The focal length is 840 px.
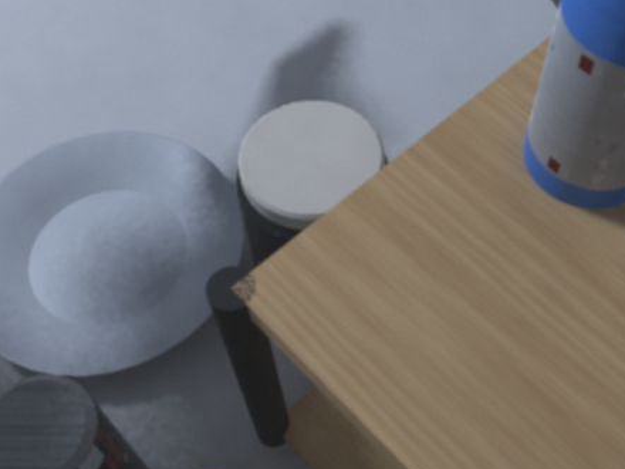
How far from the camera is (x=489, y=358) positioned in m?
0.329

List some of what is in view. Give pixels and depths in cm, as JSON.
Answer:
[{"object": "plate", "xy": [97, 252], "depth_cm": 58.0}, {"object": "can", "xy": [66, 462], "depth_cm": 37.4}]

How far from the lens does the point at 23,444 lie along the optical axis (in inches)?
14.94

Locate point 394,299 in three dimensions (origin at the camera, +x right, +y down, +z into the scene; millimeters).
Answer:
(34, 27, 345)

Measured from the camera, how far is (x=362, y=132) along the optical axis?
471 mm

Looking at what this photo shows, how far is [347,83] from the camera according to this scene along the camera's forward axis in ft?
2.130

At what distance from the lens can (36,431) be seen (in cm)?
38.2

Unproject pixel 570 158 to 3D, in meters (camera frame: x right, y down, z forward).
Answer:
(0.106, -0.031, 0.339)

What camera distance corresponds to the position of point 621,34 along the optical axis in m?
0.275

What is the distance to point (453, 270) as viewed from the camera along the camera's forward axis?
350 millimetres

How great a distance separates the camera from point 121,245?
0.581 m
